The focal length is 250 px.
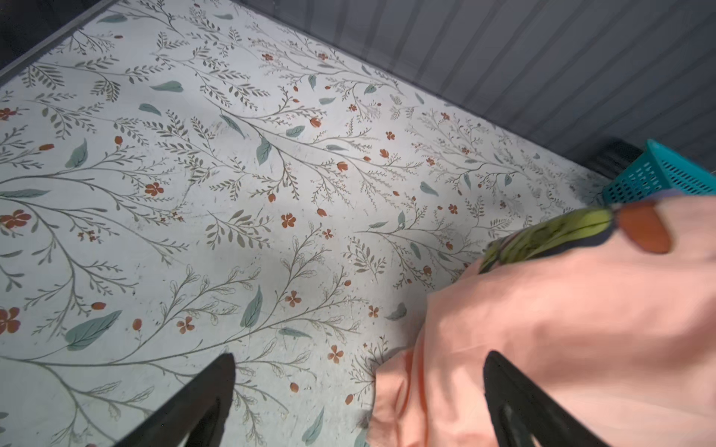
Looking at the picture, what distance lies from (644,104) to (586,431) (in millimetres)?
689

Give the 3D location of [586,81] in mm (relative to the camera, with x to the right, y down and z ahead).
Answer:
(418, -244, 460)

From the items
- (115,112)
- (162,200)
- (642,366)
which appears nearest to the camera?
(642,366)

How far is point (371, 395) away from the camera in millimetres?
228

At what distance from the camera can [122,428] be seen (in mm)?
169

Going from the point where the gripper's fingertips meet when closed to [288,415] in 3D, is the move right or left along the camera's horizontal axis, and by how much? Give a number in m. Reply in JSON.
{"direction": "left", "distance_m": 0.056}

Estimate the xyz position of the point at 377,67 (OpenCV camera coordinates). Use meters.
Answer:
(0.036, -0.268, 0.461)

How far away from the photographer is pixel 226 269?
233 millimetres

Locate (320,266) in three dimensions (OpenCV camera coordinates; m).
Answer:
(-0.040, 0.042, 0.264)

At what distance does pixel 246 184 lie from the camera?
276mm

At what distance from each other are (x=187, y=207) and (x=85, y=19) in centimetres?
26.8

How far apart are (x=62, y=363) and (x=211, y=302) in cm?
9.3

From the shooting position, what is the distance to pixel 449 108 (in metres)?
0.483

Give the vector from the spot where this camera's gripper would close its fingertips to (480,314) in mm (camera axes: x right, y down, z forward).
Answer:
(82, 6, 73)

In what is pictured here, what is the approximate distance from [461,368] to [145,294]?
0.816ft

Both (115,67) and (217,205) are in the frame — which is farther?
(115,67)

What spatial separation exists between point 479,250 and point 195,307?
1.108ft

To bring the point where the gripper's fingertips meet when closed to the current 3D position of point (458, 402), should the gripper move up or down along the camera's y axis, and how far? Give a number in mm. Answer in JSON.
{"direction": "down", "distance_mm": 61}

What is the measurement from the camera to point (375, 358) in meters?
0.242

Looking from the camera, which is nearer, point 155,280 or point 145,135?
point 155,280

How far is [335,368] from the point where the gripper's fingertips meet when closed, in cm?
15.3

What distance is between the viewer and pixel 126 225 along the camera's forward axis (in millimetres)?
221

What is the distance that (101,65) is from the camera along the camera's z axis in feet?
0.917

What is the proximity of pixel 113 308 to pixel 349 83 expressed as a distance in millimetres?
394

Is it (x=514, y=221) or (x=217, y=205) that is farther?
(x=514, y=221)

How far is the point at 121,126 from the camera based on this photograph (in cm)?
25.7

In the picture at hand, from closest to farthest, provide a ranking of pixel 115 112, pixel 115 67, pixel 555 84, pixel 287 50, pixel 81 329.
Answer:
pixel 81 329 → pixel 115 112 → pixel 115 67 → pixel 287 50 → pixel 555 84
